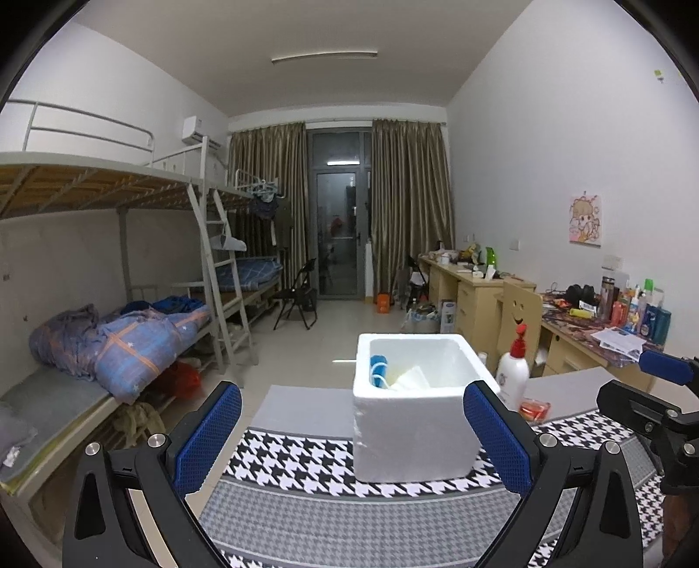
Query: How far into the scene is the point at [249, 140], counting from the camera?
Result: 3.4 m
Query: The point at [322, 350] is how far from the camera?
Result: 2.5 m
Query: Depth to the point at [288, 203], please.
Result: 3.5 m
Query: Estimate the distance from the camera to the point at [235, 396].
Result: 0.1 m
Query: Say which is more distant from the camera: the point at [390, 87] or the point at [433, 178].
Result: the point at [433, 178]
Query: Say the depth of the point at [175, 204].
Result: 2.1 m
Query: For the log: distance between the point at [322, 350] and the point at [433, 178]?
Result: 2.9 m
